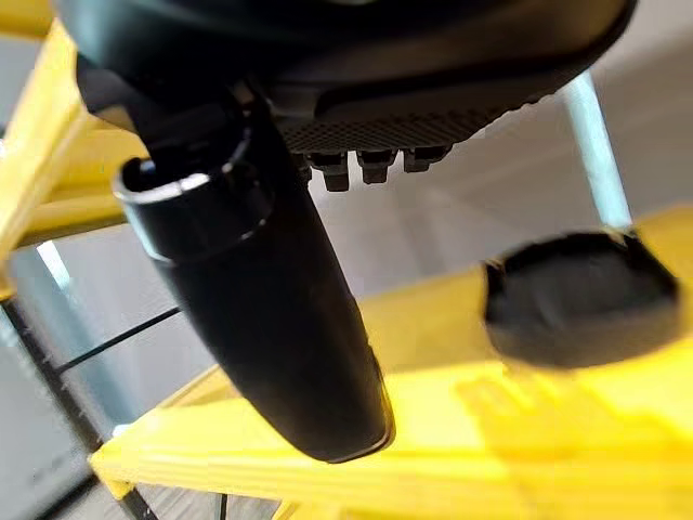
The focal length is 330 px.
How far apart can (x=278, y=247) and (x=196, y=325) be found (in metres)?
0.024

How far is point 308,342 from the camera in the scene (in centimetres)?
7.0

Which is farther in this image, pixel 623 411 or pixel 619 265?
pixel 619 265

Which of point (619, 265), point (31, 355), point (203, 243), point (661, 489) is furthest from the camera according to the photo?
point (31, 355)

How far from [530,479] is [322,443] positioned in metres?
0.182

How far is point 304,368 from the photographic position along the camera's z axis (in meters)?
0.071

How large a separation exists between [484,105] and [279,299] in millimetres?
56

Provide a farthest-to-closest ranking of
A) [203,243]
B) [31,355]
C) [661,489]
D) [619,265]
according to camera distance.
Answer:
1. [31,355]
2. [619,265]
3. [661,489]
4. [203,243]

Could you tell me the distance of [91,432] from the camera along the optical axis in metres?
0.578

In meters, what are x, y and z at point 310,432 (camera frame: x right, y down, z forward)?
(-0.009, 0.039, 0.078)

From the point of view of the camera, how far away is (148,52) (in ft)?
0.158

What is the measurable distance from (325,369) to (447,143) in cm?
6.4

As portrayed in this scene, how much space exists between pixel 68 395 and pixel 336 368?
2.347ft

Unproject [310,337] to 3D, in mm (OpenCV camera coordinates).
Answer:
(-8, 15, 69)

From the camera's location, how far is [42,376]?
0.552 meters

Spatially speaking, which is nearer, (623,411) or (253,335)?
(253,335)

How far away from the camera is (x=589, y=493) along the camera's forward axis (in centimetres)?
17.9

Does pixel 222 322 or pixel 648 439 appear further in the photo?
pixel 648 439

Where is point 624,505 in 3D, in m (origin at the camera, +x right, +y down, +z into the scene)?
(0.146, 0.125, 0.169)

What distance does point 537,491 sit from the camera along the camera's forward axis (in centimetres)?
19.2

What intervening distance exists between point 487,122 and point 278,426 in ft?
0.277

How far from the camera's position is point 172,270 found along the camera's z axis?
59mm

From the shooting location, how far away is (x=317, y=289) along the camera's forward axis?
6.9 cm
